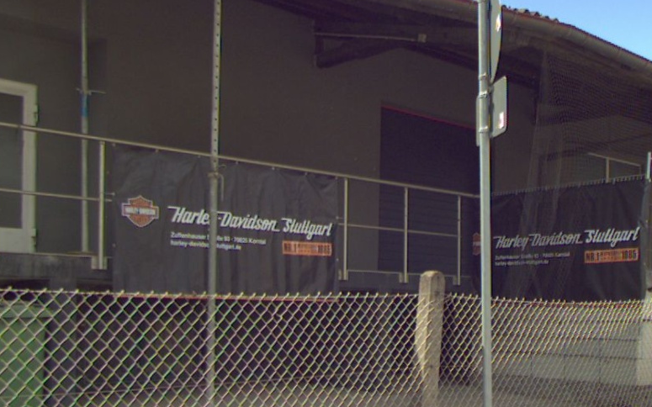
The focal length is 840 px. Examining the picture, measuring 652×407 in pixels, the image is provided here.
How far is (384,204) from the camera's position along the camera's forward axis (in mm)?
12869

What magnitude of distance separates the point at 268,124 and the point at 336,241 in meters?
2.31

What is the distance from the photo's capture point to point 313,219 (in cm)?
939

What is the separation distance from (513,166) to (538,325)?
15.6 feet

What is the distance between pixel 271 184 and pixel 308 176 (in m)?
0.55

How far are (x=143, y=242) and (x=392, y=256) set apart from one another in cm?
562

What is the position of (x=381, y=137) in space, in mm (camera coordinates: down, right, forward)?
(-934, 841, 12675)

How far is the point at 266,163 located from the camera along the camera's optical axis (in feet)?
29.8

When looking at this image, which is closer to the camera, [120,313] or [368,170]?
[120,313]

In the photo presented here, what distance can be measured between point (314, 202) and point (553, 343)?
3434 millimetres

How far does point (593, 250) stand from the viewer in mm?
9721

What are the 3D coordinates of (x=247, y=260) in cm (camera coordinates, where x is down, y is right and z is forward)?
(58, -81, 876)

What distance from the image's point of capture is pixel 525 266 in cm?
999

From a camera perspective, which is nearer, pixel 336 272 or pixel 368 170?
pixel 336 272

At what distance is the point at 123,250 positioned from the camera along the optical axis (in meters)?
7.90

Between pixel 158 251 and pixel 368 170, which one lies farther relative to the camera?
pixel 368 170

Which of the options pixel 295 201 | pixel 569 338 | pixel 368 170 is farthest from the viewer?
pixel 368 170

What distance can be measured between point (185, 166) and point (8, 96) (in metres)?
3.96

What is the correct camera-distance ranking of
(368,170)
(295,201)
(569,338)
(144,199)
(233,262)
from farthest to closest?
1. (368,170)
2. (569,338)
3. (295,201)
4. (233,262)
5. (144,199)

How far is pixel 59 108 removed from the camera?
9965 mm

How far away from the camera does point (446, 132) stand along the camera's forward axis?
45.6 ft

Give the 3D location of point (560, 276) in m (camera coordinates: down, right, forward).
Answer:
(0.85, 2.85, 9.99)

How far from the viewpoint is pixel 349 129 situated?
12.1 meters
